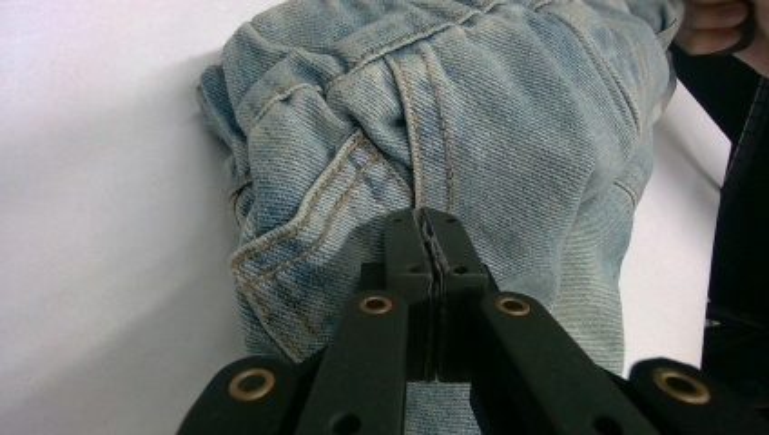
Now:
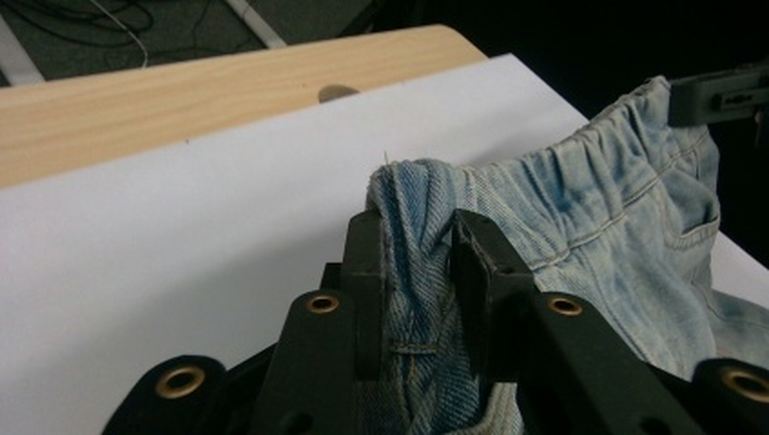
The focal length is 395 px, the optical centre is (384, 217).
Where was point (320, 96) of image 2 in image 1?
out of view
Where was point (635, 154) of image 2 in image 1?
out of view
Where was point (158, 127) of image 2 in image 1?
out of view
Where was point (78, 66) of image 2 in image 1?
out of view
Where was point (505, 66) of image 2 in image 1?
out of view
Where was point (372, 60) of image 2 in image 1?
out of view
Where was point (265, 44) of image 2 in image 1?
out of view
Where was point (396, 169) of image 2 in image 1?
moved
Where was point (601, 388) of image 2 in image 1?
on the gripper
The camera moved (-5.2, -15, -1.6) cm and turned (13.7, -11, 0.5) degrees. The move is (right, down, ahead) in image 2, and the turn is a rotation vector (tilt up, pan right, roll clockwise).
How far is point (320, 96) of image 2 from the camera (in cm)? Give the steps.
Match in image 1: out of view, so can't triangulate
Depth ~ 34.9 cm
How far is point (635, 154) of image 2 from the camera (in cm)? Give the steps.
Match in image 1: out of view, so can't triangulate
Depth ~ 21.5 cm
